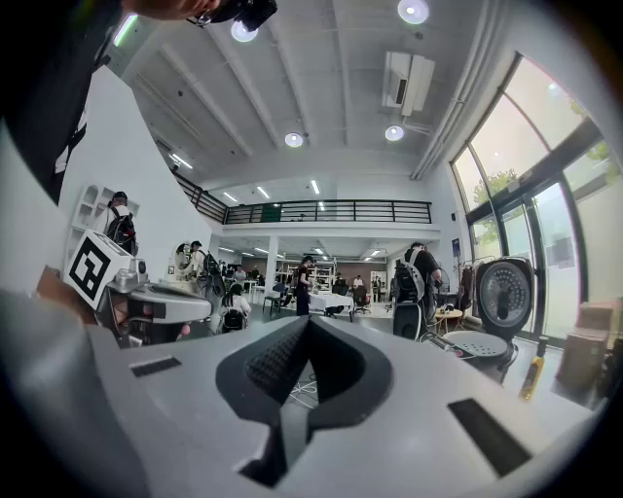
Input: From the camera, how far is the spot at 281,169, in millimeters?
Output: approx. 5477 mm
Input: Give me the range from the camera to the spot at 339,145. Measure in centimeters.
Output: approx. 498.7 cm
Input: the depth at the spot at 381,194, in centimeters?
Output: approx. 463.7 cm
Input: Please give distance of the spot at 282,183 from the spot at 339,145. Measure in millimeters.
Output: approx. 2941 mm
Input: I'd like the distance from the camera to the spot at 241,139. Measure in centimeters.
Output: approx. 474.3 cm
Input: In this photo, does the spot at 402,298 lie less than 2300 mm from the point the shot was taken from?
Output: yes
